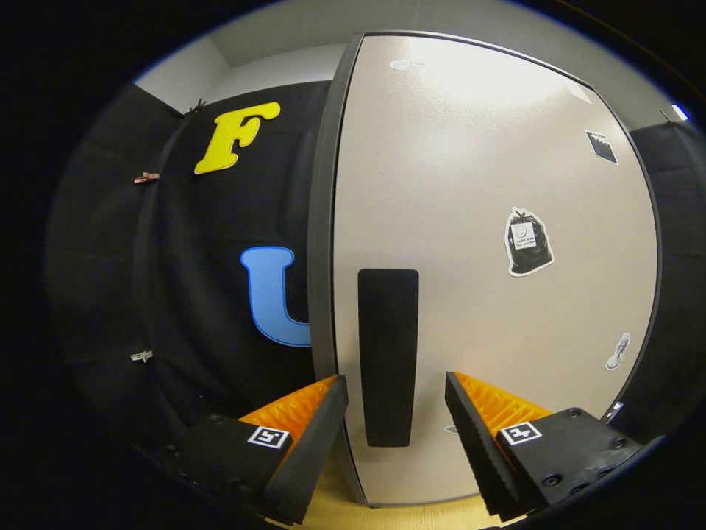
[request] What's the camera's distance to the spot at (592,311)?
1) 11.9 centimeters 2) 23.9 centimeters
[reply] 1) 11.9 centimeters
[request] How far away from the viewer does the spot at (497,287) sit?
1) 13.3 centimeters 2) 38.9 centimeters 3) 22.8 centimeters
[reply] 1) 13.3 centimeters
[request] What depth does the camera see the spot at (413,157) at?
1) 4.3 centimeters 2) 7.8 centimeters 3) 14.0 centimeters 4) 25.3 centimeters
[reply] 3) 14.0 centimeters
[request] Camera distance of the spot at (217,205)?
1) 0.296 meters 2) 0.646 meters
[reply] 2) 0.646 meters
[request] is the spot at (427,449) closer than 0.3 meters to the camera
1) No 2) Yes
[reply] 2) Yes
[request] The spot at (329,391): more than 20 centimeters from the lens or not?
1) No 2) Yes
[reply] 1) No
